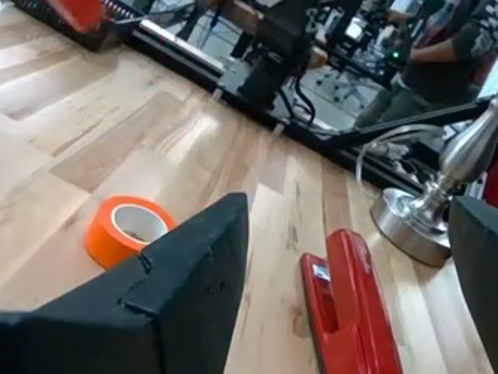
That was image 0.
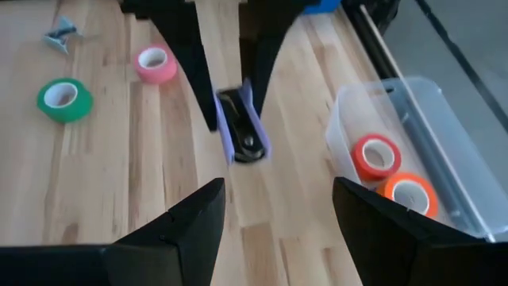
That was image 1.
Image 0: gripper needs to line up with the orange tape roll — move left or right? left
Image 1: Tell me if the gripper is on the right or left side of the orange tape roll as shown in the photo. left
